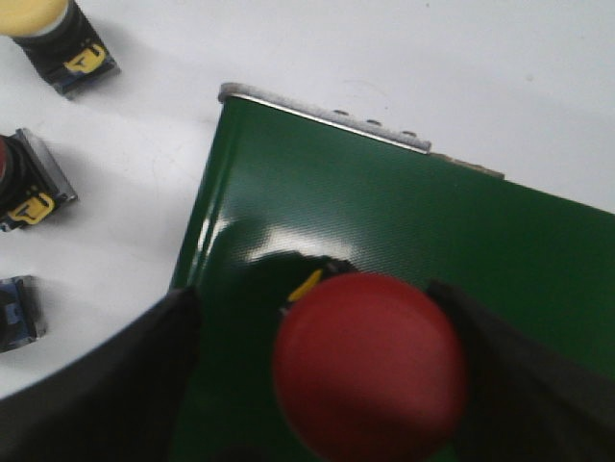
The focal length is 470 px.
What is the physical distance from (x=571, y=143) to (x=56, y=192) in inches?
10.49

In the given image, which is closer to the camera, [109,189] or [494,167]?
[109,189]

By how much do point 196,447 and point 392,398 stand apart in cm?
9.9

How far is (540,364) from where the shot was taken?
80 mm

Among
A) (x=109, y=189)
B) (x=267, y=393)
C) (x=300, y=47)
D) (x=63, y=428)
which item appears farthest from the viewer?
(x=300, y=47)

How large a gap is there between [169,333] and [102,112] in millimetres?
162

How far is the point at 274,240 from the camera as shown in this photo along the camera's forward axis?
170 millimetres

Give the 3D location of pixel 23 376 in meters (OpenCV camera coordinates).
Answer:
(-0.130, 0.076, 0.217)

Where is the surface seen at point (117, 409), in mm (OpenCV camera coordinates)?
(-32, 34, 81)

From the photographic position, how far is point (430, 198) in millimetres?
180

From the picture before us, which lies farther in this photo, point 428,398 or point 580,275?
point 580,275

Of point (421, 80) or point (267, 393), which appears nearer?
point (267, 393)

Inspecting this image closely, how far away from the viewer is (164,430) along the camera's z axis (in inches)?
3.96

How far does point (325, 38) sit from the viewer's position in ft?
0.828

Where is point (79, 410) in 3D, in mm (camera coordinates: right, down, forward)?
(-34, 29, 70)

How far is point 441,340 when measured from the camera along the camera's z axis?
97 millimetres

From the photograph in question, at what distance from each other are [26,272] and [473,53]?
255mm

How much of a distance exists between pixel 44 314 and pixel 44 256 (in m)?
0.027

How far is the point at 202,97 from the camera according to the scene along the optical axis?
239 millimetres

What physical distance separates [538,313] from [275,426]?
108 mm

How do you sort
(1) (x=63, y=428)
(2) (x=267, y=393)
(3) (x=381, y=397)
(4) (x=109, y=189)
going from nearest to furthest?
1. (1) (x=63, y=428)
2. (3) (x=381, y=397)
3. (2) (x=267, y=393)
4. (4) (x=109, y=189)

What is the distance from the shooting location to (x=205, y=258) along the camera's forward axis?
6.55 inches

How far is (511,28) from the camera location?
27.0 cm
